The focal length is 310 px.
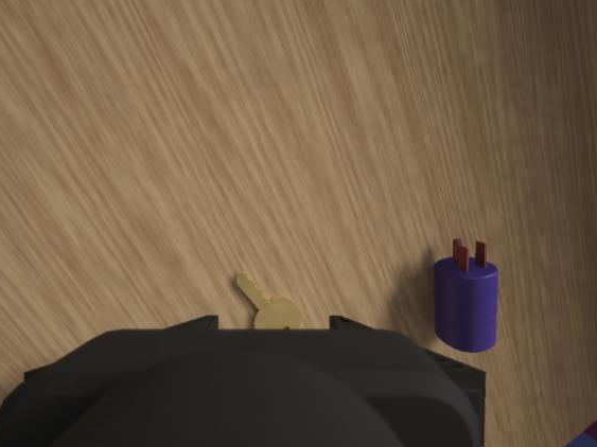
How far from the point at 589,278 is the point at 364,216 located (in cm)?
21.6

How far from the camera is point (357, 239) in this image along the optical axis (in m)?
0.176

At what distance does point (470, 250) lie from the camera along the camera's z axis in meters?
0.204

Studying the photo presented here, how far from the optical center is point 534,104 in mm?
196

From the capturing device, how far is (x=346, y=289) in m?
0.181

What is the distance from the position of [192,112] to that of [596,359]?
0.382m

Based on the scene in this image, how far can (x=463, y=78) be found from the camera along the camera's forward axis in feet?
0.578

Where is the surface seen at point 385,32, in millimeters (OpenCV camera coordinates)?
(44, -98, 157)

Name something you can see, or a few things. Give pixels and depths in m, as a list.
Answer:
- plug (466,299): 0.172 m
- key (269,308): 0.165 m

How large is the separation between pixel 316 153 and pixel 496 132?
0.396 ft

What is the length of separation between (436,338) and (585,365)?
17.7 cm

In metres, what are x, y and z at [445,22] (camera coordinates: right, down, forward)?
(0.080, -0.109, 0.166)

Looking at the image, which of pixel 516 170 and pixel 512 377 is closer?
pixel 516 170

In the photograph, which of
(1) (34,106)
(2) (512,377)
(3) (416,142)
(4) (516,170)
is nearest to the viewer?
(1) (34,106)

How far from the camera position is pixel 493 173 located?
0.646 feet

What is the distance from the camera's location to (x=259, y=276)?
16.3 centimetres

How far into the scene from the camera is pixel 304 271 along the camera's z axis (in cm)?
17.0
